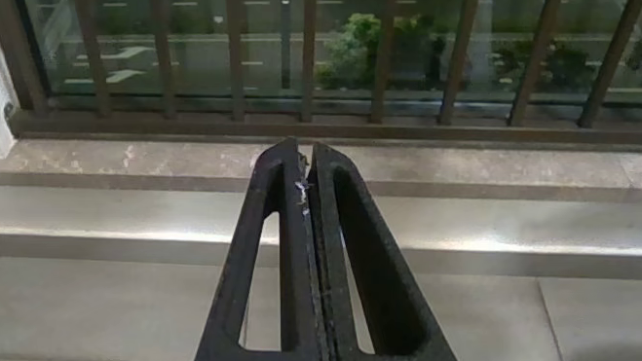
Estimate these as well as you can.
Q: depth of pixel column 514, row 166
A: ~120 centimeters.
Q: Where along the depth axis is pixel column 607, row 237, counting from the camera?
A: ~130 centimeters.
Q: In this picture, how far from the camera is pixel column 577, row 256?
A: ~132 centimeters.
